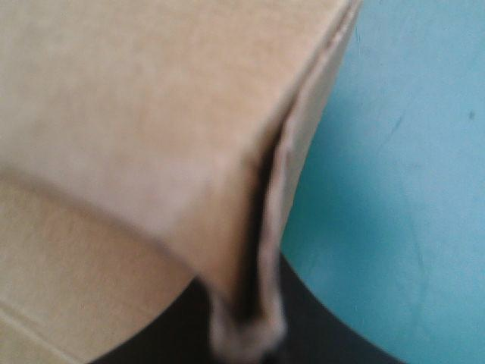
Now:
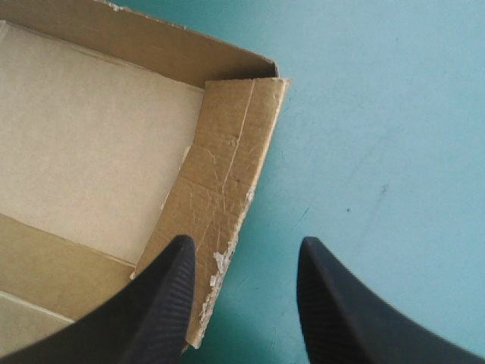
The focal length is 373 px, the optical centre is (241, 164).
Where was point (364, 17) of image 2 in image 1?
out of view
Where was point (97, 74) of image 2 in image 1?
out of view
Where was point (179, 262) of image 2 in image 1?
on the gripper
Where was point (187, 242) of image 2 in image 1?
on the gripper
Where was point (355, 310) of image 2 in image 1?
on the gripper
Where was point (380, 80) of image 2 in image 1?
out of view
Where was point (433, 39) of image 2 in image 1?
out of view
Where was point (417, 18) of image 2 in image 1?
out of view
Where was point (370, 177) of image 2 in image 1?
out of view
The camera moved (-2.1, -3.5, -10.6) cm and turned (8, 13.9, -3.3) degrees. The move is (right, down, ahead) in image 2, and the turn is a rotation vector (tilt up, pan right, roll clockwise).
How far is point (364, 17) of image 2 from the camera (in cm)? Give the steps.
In image 1: out of view, so can't triangulate
Depth ≈ 36.3 cm
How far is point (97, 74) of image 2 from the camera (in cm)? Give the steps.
In image 1: out of view, so can't triangulate
Depth ≈ 35.0 cm
